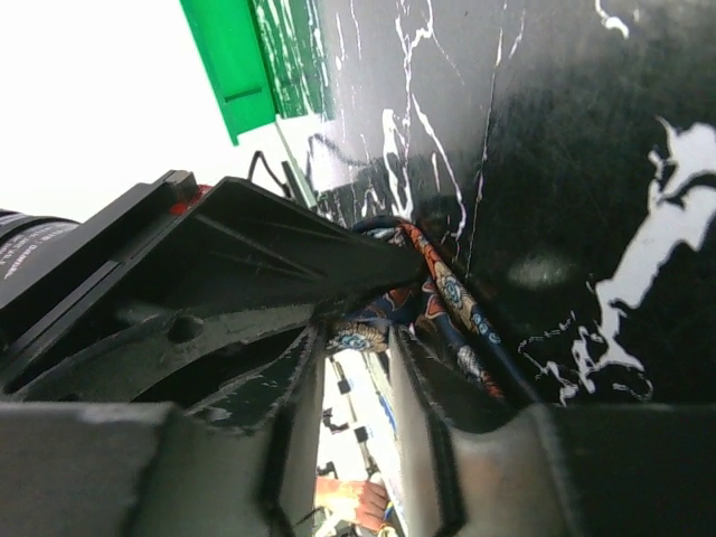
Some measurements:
- more distant of point (72, 41) / point (282, 295): point (72, 41)
- farther from lens, point (235, 161) or point (415, 269): point (235, 161)
- camera-to-point (431, 342) distance: 14.6 cm
